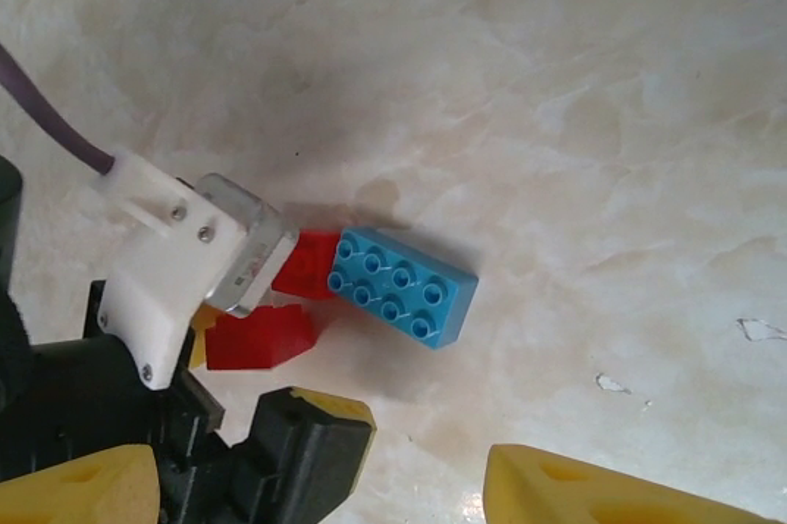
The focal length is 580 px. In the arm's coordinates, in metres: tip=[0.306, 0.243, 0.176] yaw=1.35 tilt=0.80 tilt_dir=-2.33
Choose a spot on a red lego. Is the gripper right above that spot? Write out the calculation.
Red lego: pixel (303, 278)
Spot straight below the gripper: (607, 323)
Gap right in the picture ≈ -0.132 m
Gap up in the picture ≈ 0.010 m
Picture right, in the arm's axes = (cos(yaw), sin(yaw)) = (cos(1.35), sin(1.35)) = (0.219, 0.976)
Picture up, in the arm's axes = (-sin(yaw), cos(yaw)) = (-0.976, 0.219)
Move = gap right × picture right + gap up × picture up = -0.132 × (0.219, 0.976) + 0.010 × (-0.976, 0.219) = (-0.039, -0.127) m
New position = tip + move = (0.306, 0.243) + (-0.039, -0.127) = (0.267, 0.116) m
Length of the move = √((-0.039)² + (-0.127)²) = 0.133 m
Lined up (within 0.02 m)? 0.133 ≥ 0.02, so no
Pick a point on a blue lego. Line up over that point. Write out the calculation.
Blue lego: pixel (407, 286)
Spot straight below the gripper: (607, 323)
Gap right in the picture ≈ -0.073 m
Gap up in the picture ≈ 0.010 m
Picture right, in the arm's axes = (cos(yaw), sin(yaw)) = (cos(1.35), sin(1.35)) = (0.219, 0.976)
Picture up, in the arm's axes = (-sin(yaw), cos(yaw)) = (-0.976, 0.219)
Move = gap right × picture right + gap up × picture up = -0.073 × (0.219, 0.976) + 0.010 × (-0.976, 0.219) = (-0.026, -0.069) m
New position = tip + move = (0.306, 0.243) + (-0.026, -0.069) = (0.280, 0.174) m
Length of the move = √((-0.026)² + (-0.069)²) = 0.074 m
Lined up to begin with (within 0.02 m)? 0.074 ≥ 0.02, so no
